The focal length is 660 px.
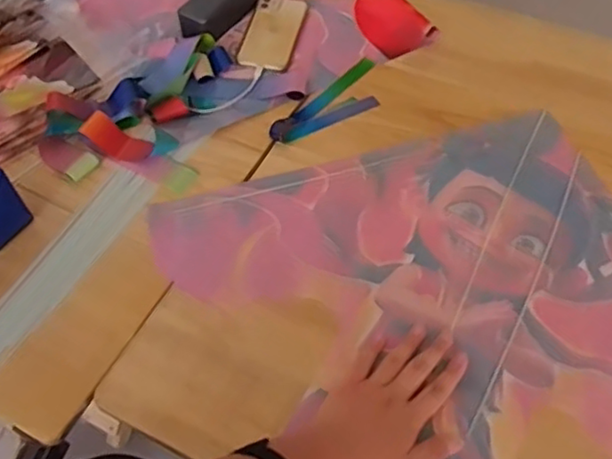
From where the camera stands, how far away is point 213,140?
0.838m

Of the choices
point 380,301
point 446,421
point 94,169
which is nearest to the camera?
point 446,421

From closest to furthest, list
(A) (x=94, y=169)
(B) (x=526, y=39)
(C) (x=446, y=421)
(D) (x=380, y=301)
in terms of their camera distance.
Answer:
(C) (x=446, y=421)
(D) (x=380, y=301)
(A) (x=94, y=169)
(B) (x=526, y=39)

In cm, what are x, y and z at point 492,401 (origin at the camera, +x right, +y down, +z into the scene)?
(17.7, 16.4, 64.1)

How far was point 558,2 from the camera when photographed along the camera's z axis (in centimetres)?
198.5

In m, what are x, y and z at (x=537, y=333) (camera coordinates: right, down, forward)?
(0.234, 0.105, 0.682)

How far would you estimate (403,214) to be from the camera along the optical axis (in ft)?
2.517

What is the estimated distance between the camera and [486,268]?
0.723 meters

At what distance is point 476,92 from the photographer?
87.4 cm

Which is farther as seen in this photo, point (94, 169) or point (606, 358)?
point (94, 169)

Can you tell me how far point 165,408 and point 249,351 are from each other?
0.325 ft

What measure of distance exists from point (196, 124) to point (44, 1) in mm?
320

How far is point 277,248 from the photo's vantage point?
74.1cm

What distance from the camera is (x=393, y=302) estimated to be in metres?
0.705

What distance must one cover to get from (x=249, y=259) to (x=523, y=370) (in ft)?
0.994

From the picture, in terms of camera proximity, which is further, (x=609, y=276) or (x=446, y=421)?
(x=609, y=276)

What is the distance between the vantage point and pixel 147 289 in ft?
2.322

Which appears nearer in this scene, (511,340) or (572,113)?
(511,340)

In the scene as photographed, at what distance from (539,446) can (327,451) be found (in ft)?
0.685

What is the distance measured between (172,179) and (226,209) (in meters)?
0.086

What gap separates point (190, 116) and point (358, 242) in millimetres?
280

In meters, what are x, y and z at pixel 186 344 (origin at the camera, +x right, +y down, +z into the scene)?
(-0.123, 0.118, 0.673)

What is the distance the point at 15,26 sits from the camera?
88.5cm
